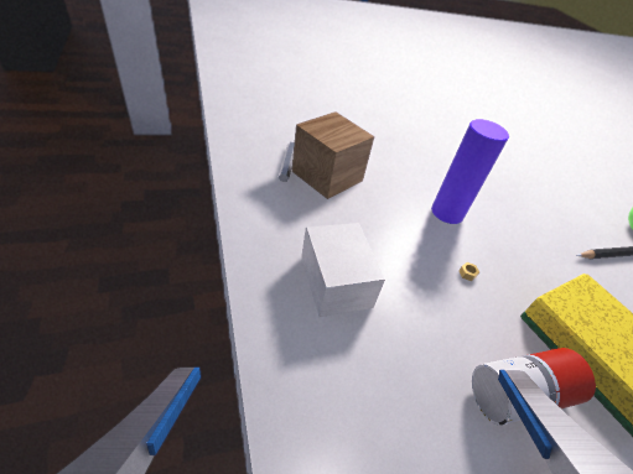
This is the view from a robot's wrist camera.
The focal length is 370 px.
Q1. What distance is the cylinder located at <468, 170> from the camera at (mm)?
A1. Around 289 millimeters

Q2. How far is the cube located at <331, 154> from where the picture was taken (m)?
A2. Around 0.301 meters

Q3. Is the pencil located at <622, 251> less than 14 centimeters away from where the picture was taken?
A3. Nope

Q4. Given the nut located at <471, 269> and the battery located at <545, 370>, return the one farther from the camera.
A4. The nut

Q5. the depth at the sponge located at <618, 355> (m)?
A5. Around 0.220 meters

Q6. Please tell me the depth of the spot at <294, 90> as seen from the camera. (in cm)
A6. Around 46.9 centimeters

